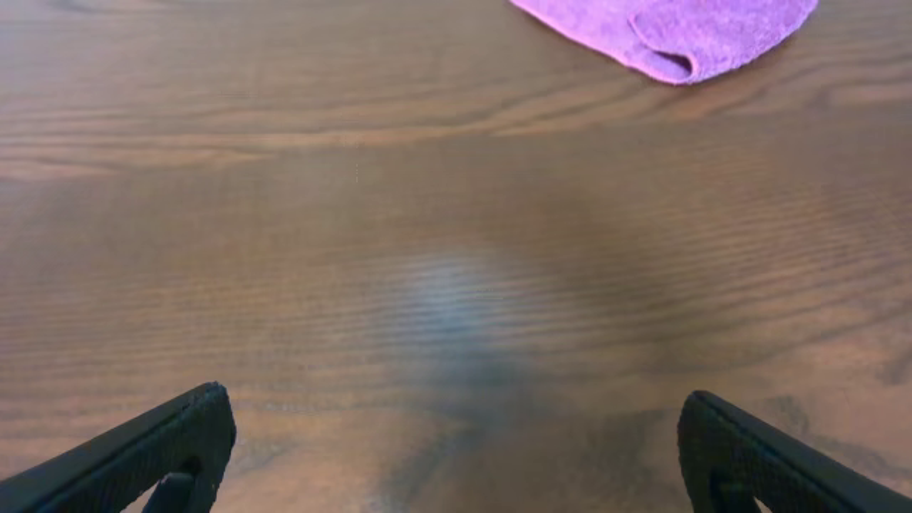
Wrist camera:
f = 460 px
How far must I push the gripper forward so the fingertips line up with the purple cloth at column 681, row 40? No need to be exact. around 29 cm
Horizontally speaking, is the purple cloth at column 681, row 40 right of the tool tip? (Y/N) Y
